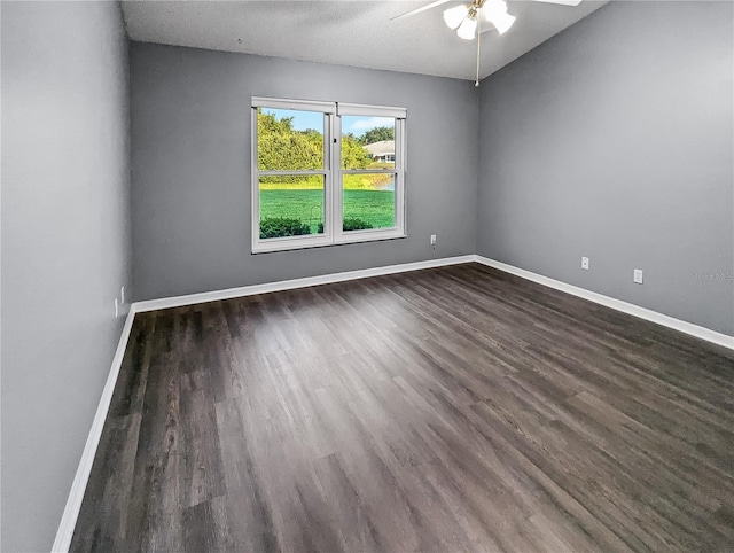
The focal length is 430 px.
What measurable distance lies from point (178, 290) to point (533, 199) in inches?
158

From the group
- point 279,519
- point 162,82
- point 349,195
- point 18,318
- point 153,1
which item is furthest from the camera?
point 349,195

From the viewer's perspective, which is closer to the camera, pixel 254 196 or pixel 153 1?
pixel 153 1

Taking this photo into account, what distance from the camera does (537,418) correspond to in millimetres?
2287

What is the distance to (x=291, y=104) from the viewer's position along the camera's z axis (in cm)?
451

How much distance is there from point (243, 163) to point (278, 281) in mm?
1281

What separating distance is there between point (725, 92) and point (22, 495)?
4.53 meters

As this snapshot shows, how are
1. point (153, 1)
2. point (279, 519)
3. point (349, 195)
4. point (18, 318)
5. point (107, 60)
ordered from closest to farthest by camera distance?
point (18, 318) < point (279, 519) < point (107, 60) < point (153, 1) < point (349, 195)

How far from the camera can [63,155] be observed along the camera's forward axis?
5.54 ft

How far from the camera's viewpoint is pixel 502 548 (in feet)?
4.85

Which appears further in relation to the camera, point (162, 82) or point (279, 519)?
point (162, 82)

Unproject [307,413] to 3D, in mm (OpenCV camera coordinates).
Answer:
(-321, 745, 2330)

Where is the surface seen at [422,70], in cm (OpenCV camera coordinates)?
(66, -244, 509)

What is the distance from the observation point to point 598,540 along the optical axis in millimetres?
1516

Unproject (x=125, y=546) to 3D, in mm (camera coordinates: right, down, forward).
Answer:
(-834, 933, 1480)

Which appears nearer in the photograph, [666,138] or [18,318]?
[18,318]

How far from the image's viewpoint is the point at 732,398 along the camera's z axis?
8.21 ft

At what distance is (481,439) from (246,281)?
314 cm

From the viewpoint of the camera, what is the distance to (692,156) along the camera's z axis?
11.2 feet

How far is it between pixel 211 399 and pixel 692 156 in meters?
3.98

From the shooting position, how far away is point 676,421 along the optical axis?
7.44 ft

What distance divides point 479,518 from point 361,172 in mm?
4125

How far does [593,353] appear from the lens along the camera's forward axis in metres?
3.09
